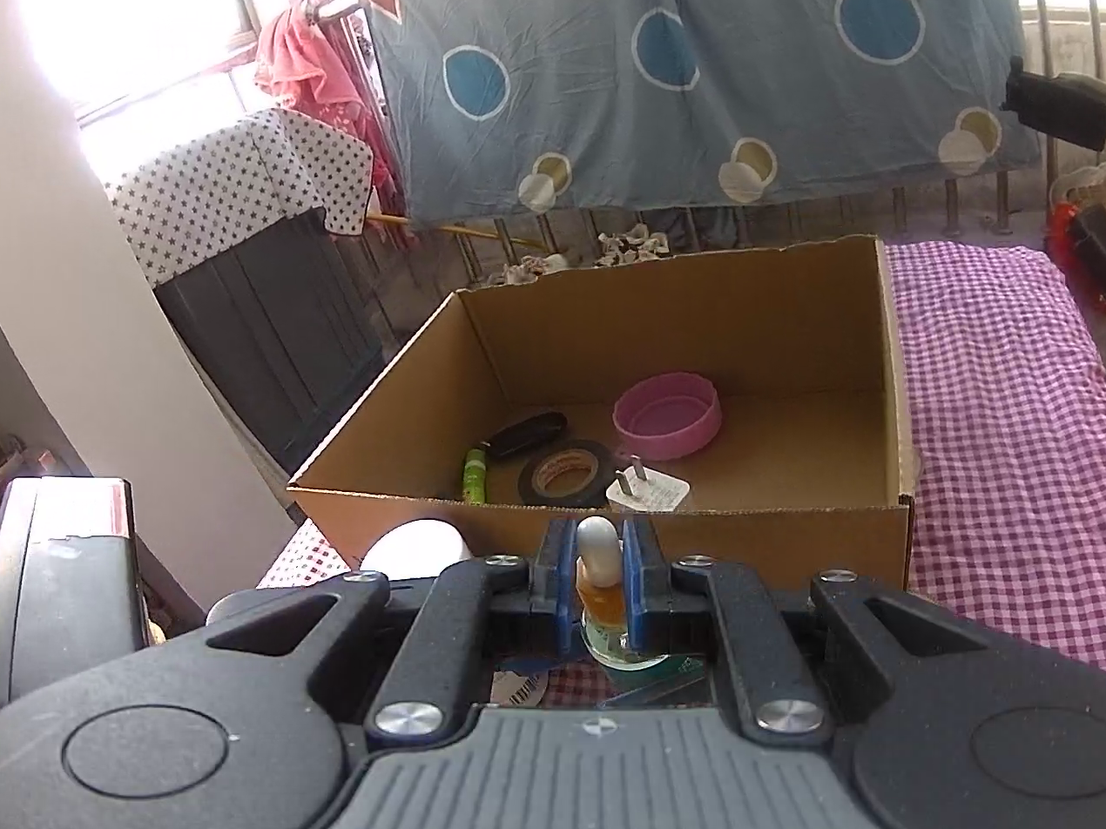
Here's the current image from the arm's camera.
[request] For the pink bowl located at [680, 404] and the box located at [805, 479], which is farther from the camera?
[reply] pink bowl
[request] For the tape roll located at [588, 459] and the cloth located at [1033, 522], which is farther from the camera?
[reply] tape roll
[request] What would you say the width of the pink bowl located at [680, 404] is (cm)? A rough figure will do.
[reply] 7
